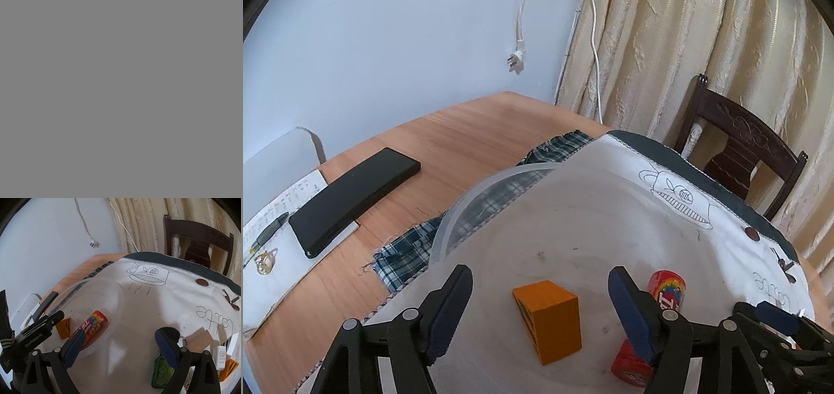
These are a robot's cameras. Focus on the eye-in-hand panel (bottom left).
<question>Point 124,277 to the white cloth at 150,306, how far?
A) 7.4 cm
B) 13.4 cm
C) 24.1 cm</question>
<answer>B</answer>
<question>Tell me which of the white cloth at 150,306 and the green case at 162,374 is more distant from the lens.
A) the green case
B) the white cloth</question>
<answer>B</answer>
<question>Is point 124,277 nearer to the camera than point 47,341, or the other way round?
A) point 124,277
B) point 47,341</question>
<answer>B</answer>
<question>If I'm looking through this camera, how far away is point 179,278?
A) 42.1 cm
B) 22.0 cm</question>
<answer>B</answer>
